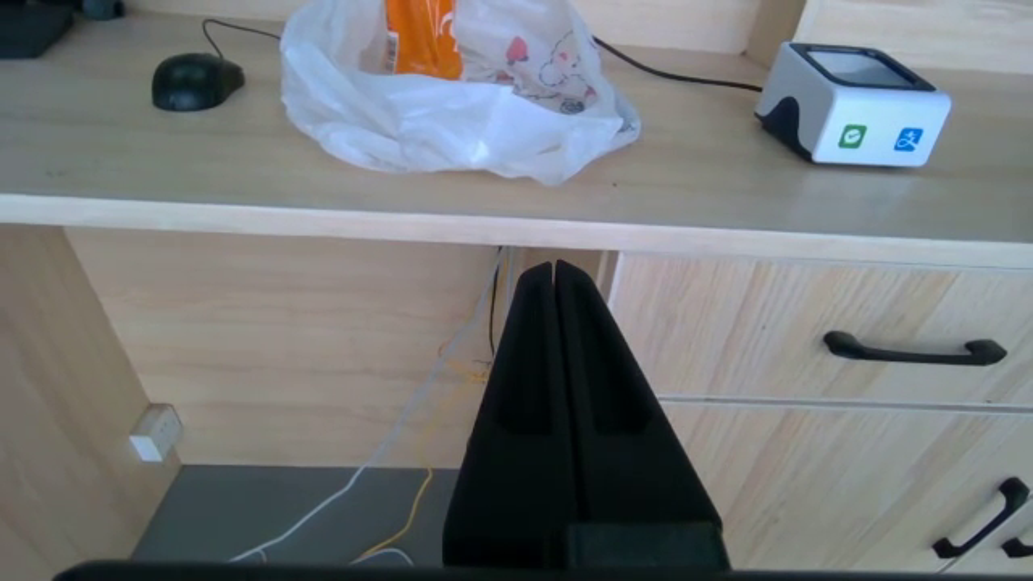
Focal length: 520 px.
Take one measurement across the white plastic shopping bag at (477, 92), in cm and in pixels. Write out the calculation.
True size ≈ 24.1 cm
Endpoints: (281, 92), (618, 92)
Size in the image = 618 - 281 = 337 px
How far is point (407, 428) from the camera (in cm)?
112.0
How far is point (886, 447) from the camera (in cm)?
45.8
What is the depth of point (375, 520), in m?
1.11
